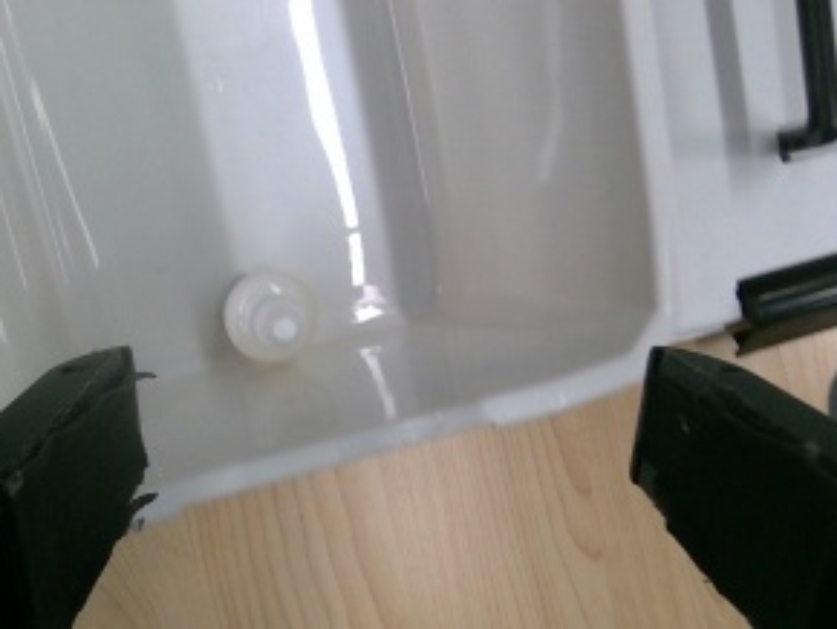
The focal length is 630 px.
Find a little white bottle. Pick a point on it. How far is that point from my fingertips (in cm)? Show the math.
Where the fingertips would meet: pixel (386, 382), depth ~ 11.2 cm
Little white bottle: pixel (269, 315), depth ~ 24.6 cm
Ahead = object depth - fingertip depth = 24.6 - 11.2 = 13.4 cm
Right of the fingertips ~ -3.5 cm
Down from the fingertips ~ -1.8 cm
Distance = sqrt(ahead**2 + right**2 + down**2) = sqrt(13.4**2 + (-3.5)**2 + (-1.8)**2) = 14.0 cm
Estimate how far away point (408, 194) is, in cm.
26.0
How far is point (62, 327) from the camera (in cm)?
24.1
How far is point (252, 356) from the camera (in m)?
0.243
